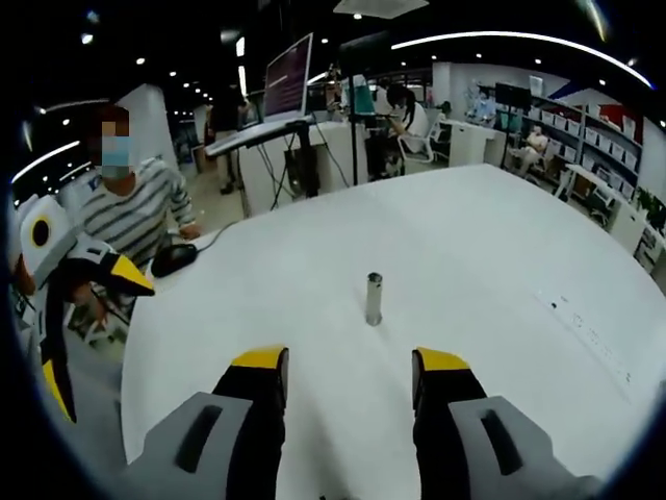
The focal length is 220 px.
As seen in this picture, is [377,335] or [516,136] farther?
[516,136]

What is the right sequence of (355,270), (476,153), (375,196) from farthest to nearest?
(476,153)
(375,196)
(355,270)

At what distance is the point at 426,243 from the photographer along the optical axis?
0.328 m

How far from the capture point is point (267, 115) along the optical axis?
61.3 cm

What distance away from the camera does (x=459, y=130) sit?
2484mm

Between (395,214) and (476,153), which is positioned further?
(476,153)

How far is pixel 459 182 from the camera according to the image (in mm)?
538

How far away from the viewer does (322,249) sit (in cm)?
33.4

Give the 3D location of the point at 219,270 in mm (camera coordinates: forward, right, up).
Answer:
(309, -199, -26)

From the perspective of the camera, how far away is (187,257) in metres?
0.324

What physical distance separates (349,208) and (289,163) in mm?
1698

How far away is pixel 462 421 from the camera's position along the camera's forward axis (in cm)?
4.6

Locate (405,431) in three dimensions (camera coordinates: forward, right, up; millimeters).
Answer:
(131, 50, -145)

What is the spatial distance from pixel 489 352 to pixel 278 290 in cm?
26.0

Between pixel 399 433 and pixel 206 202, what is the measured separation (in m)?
3.347

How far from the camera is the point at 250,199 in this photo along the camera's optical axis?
6.044 ft

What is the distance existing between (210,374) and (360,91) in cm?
182.6
